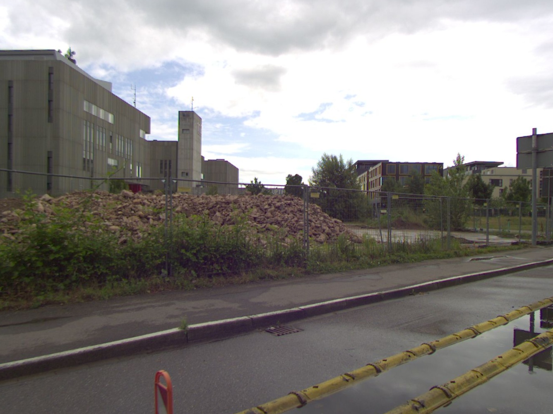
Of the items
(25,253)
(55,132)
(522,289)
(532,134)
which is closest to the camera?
(25,253)

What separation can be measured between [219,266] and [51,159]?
2575 inches

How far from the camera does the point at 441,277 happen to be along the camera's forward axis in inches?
368

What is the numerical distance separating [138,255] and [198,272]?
4.02 ft

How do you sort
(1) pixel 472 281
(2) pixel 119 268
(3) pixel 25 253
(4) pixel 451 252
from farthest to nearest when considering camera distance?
(4) pixel 451 252 > (1) pixel 472 281 > (2) pixel 119 268 > (3) pixel 25 253

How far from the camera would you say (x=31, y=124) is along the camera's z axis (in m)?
64.4

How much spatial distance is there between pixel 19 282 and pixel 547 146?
66.0 feet

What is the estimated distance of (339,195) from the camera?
50778mm

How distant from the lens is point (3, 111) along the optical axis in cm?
6455

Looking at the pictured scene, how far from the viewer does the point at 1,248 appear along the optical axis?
20.8 feet

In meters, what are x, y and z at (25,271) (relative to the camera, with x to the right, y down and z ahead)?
(-3.96, 0.98, 6.53)

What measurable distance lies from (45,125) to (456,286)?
228 ft

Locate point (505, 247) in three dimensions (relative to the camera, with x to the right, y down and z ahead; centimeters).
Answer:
(928, 160, 1648)

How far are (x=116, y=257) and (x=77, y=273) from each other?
2.33 ft

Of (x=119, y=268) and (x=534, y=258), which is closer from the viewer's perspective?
(x=119, y=268)

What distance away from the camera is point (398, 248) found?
40.9ft

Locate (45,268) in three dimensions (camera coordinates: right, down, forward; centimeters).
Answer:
(-374, 96, 671)

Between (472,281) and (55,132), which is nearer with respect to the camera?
(472,281)

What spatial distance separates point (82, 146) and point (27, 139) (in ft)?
28.7

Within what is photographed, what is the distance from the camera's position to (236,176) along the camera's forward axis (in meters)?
8.75

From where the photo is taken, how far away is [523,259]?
43.6 ft

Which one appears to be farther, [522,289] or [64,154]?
[64,154]

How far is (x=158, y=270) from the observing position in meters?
7.59
